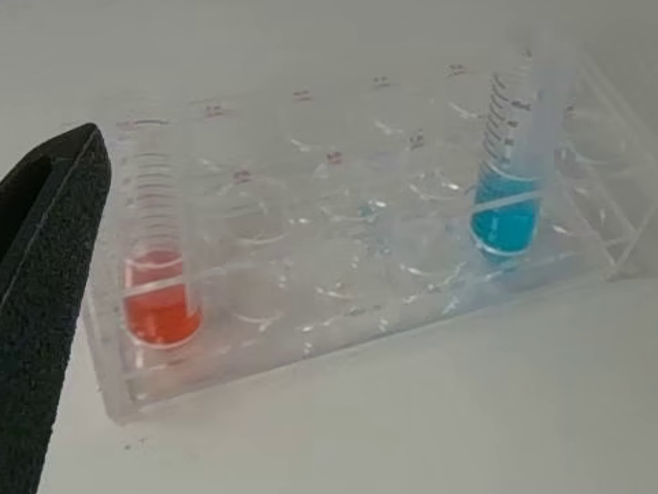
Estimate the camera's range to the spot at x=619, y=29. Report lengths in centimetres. 53.7 centimetres
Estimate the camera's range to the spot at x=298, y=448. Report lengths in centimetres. 35.4 centimetres
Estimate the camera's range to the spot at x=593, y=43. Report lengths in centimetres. 52.6 centimetres
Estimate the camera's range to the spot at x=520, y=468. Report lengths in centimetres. 35.9 centimetres
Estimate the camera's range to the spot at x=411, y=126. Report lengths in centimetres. 46.1 centimetres
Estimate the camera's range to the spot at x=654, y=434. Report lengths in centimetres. 37.4 centimetres
